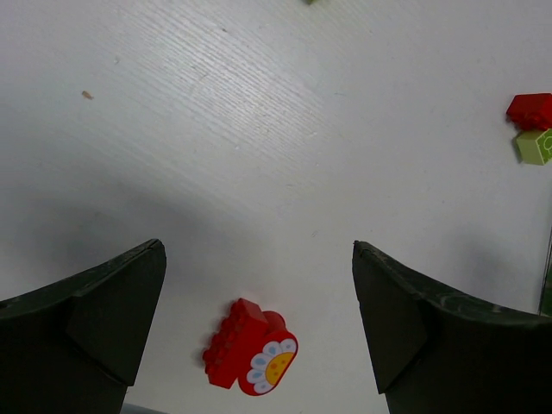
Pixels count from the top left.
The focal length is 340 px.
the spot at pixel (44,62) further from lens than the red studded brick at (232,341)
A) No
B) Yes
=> A
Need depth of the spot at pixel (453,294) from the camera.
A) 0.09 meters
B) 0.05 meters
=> A
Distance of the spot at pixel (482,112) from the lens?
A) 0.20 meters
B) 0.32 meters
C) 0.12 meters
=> B
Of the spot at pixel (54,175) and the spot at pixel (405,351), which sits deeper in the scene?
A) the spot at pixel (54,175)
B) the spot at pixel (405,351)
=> A
